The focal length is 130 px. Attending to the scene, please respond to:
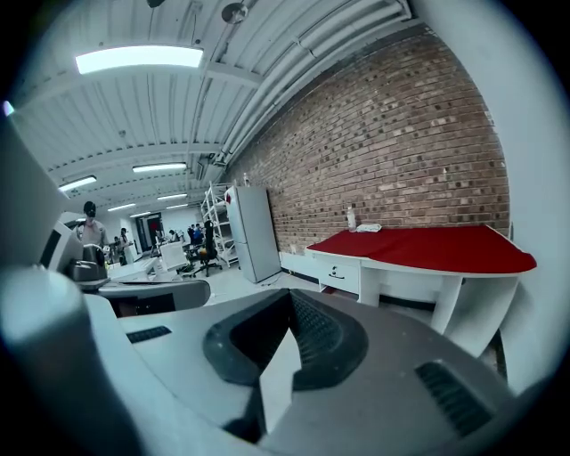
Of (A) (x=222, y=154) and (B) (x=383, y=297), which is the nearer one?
(B) (x=383, y=297)

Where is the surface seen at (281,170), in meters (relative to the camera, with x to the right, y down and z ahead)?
(-0.089, -0.748, 1.852)

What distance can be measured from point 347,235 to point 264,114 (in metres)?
1.959

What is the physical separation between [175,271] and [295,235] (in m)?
2.900

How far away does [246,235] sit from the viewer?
1.890 metres

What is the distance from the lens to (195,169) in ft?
11.626

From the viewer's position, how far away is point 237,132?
1900 mm

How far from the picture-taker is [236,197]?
5.949ft

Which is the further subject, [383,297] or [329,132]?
[329,132]

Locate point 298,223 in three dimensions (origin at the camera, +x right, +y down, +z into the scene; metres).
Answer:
(0.147, 0.022, 1.810)

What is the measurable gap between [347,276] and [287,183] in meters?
1.438

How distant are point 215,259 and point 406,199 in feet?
13.009

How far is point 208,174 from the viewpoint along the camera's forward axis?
11.453ft

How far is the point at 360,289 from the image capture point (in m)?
0.706

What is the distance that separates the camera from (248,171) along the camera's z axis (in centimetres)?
259.9

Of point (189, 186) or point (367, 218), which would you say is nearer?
point (367, 218)

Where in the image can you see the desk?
(419, 248)

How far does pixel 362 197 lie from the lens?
1.116 meters
